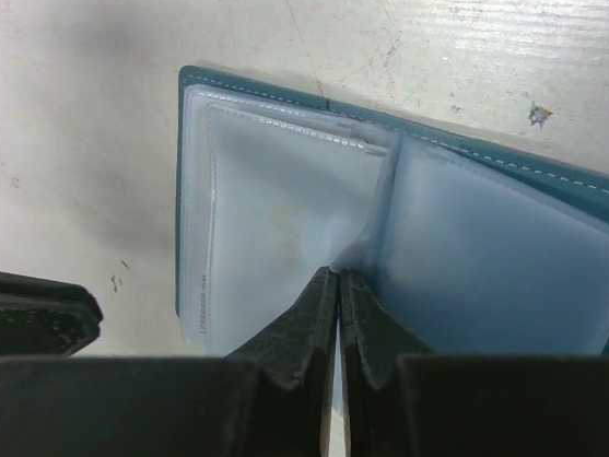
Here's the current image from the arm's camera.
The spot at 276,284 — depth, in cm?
16.6 cm
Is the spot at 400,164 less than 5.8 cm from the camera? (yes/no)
no
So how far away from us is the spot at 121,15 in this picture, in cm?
18.0 cm
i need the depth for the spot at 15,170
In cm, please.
25.8 cm
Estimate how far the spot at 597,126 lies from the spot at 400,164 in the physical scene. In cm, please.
4.9 cm
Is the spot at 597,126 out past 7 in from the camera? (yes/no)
no
